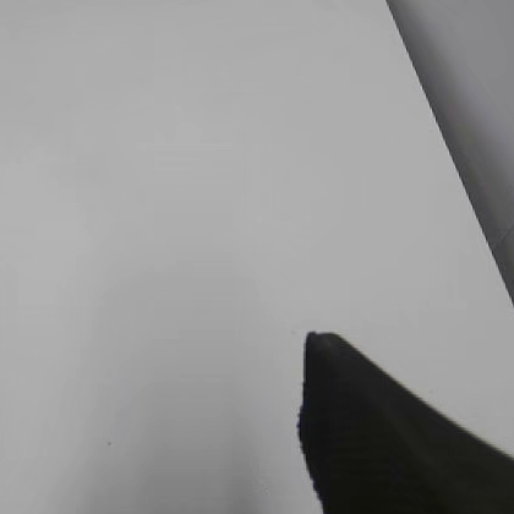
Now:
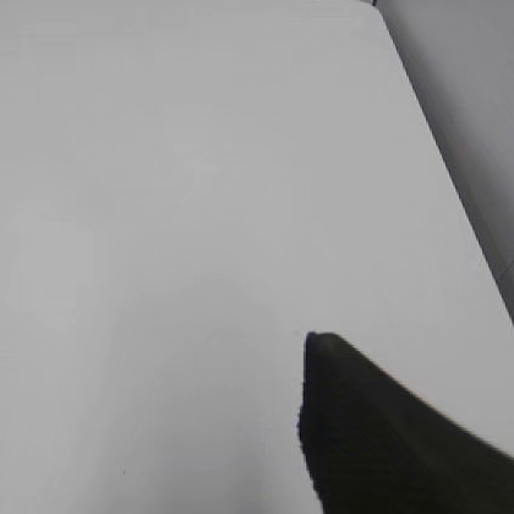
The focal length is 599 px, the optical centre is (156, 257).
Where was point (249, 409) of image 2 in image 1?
[239, 382]
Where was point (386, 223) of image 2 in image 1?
[382, 197]
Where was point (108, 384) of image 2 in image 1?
[95, 356]
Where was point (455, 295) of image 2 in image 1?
[451, 271]
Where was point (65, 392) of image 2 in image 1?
[51, 363]
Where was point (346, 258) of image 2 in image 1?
[342, 232]
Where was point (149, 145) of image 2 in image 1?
[142, 113]
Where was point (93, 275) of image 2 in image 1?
[82, 245]
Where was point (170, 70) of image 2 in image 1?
[165, 36]
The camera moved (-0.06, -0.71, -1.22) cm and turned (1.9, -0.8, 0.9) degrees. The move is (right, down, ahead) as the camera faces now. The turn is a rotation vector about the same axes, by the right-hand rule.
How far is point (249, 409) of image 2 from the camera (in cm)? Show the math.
In image 1: (239, 382)
Lens distortion: small
Without the rotation = (239, 382) rotated by (-1.9, 0.8, -0.9) degrees = (250, 402)
Disparity in y = 402 - 409 = -7 px, too small to triangulate
Depth ≈ 38.1 cm
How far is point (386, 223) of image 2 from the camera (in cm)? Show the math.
In image 1: (382, 197)
Lens distortion: small
Without the rotation = (382, 197) rotated by (-1.9, 0.8, -0.9) degrees = (390, 213)
Disparity in y = 213 - 223 = -10 px
Pixels from centre = 213 - 257 = -44 px
Depth = (focal length · move down - pixels from centre · move ahead) / disparity = (599 · (-0.71) - (-44) · (-1.22)) / (-10) = (-425.29 - 53.68) / (-10) = -478.97 / (-10) = 47.9 cm
